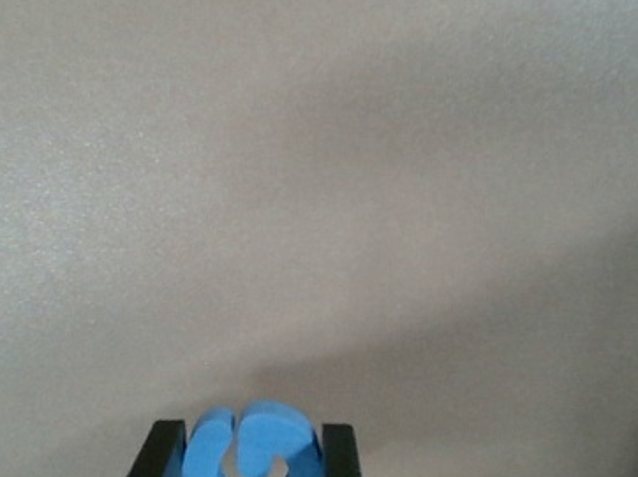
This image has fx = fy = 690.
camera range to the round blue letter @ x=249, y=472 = 149mm.
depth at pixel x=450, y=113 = 179mm.
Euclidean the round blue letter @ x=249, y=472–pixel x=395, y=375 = 54mm.
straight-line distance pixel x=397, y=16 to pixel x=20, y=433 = 155mm.
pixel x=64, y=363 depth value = 188mm.
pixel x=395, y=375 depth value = 188mm.
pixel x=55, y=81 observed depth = 178mm.
